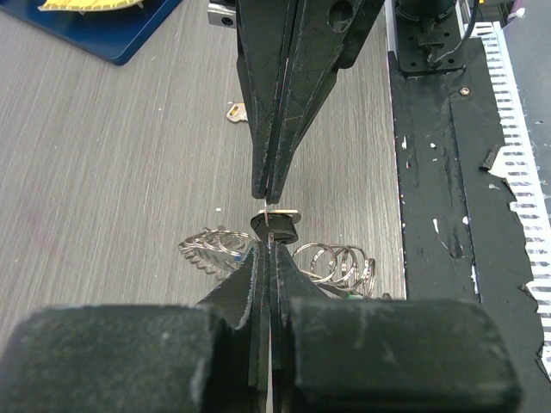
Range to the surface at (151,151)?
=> 16.4 inches.
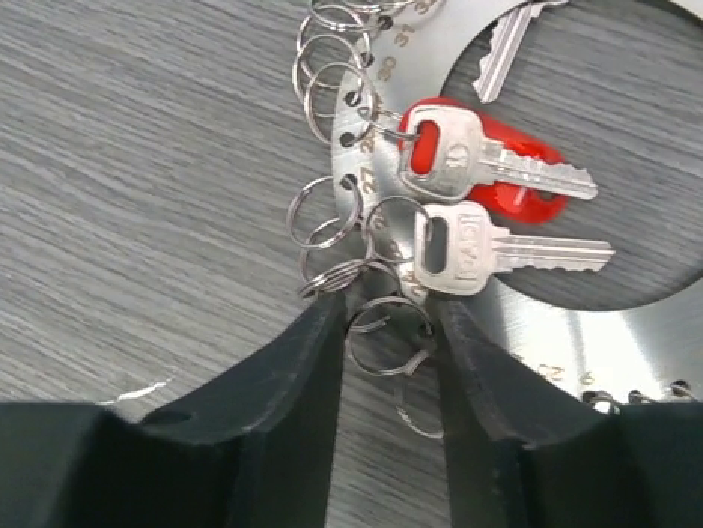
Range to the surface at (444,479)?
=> 6.0 inches.
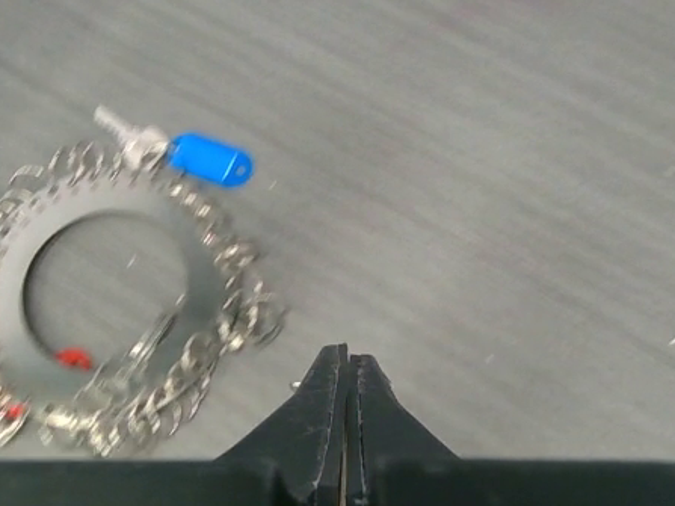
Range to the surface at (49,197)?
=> 13.0 inches.
